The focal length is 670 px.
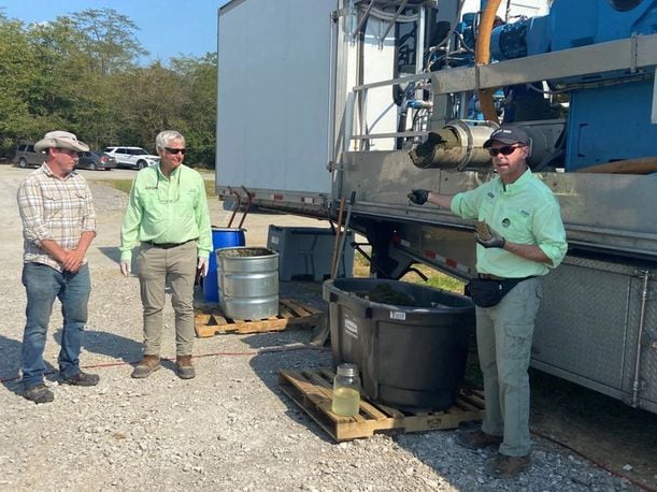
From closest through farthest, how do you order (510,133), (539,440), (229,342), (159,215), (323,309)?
(510,133), (539,440), (159,215), (229,342), (323,309)

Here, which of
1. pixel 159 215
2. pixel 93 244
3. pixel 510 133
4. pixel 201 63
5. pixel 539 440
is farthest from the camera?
pixel 201 63

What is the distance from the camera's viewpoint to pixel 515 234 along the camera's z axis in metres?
3.67

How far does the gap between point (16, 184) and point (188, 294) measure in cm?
2525

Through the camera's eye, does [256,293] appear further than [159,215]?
Yes

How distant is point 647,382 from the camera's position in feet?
12.1

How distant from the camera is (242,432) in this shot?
4304 millimetres

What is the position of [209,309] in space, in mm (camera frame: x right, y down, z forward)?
(-1316, 705, 7287)

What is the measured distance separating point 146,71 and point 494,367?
168 feet

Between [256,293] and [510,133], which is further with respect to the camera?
[256,293]

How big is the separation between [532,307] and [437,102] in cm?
189

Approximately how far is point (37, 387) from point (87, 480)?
1.39 metres

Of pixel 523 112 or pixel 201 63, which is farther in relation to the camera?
pixel 201 63

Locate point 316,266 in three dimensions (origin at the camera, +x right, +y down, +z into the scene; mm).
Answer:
(-171, 298, 9473)

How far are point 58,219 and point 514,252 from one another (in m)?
3.13

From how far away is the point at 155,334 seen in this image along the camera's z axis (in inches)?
210

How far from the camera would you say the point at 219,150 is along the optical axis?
936 centimetres

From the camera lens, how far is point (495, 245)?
3.58 m

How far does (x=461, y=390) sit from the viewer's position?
482cm

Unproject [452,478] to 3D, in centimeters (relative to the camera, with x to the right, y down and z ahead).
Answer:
(69, 130, 376)

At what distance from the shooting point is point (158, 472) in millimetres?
3733

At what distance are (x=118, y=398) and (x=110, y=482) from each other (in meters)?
1.29

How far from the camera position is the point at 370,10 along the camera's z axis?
5.90 meters
